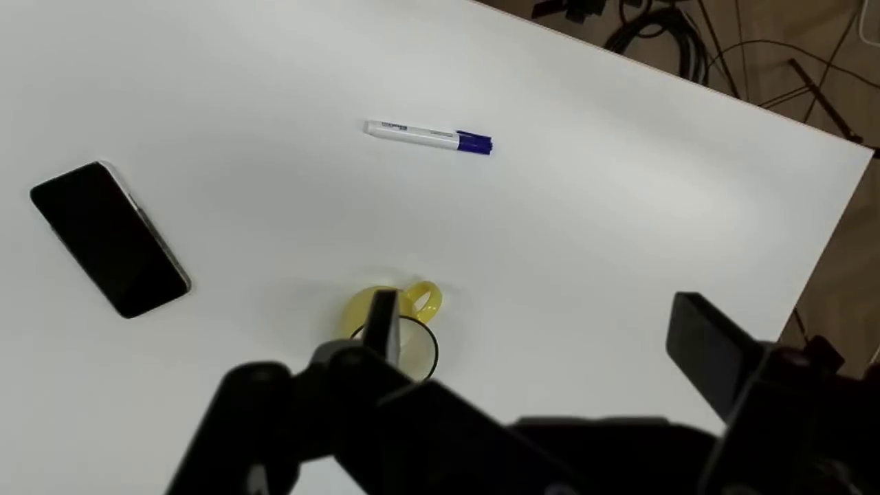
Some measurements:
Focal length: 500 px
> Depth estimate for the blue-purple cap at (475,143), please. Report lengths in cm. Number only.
52.9
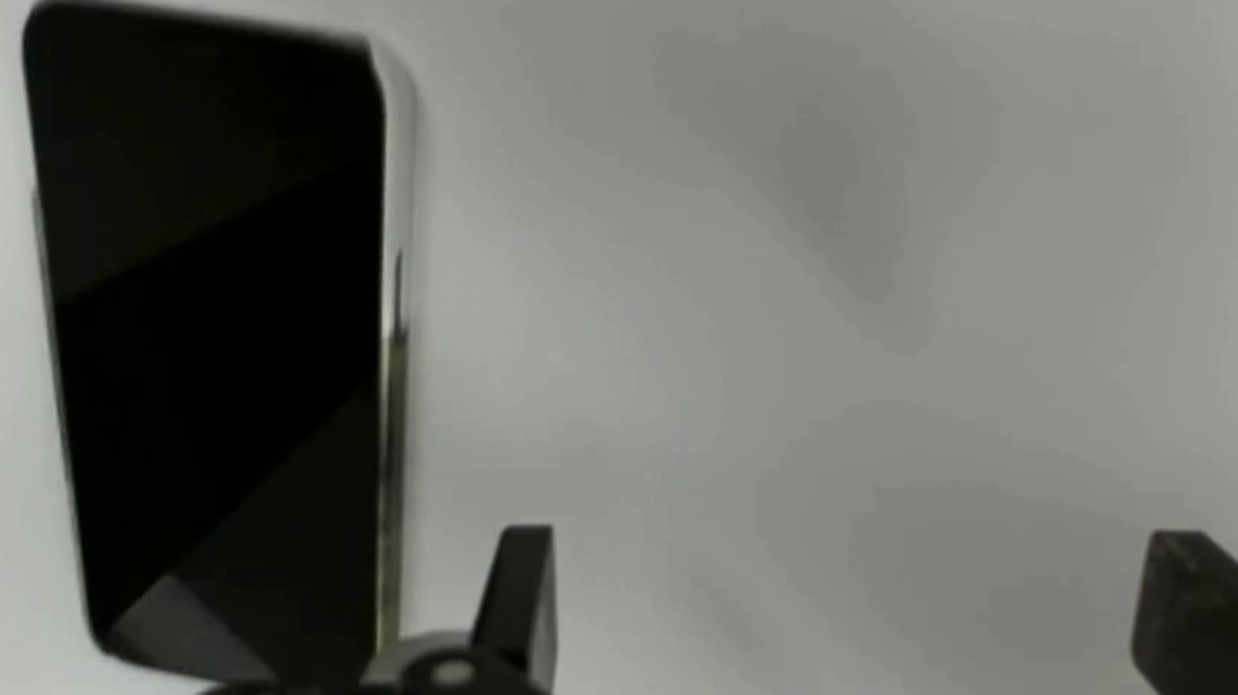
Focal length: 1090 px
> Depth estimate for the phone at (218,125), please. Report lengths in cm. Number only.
20.8
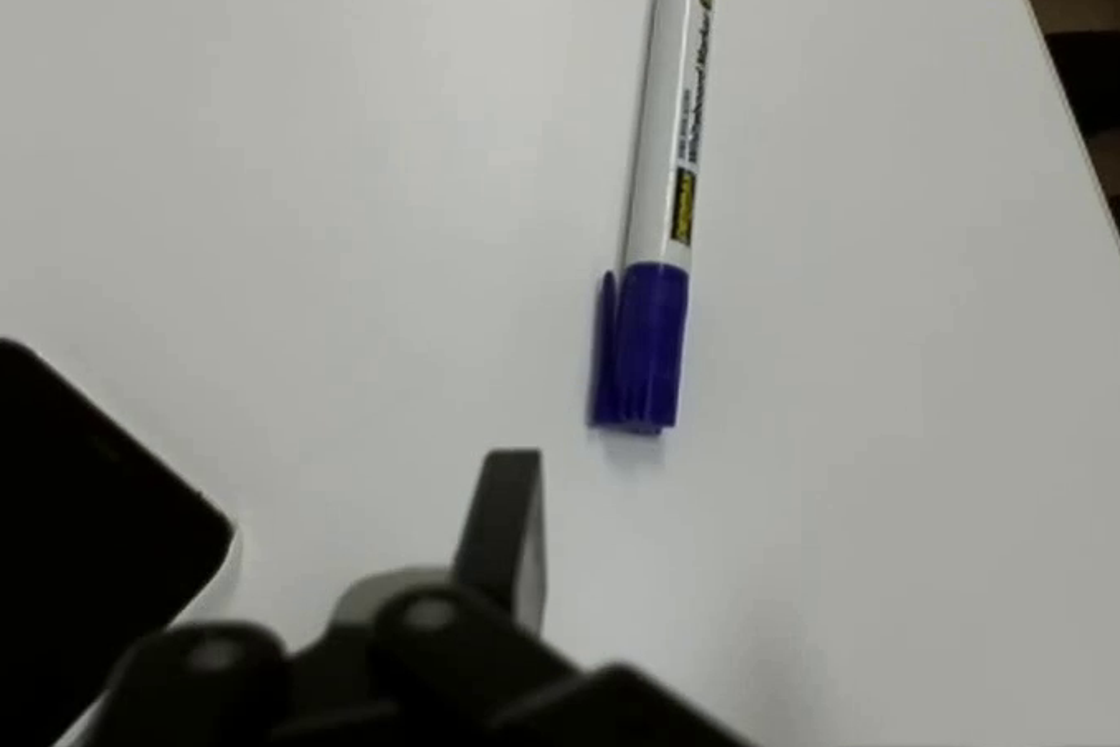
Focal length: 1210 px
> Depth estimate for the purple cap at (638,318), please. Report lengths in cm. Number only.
27.6
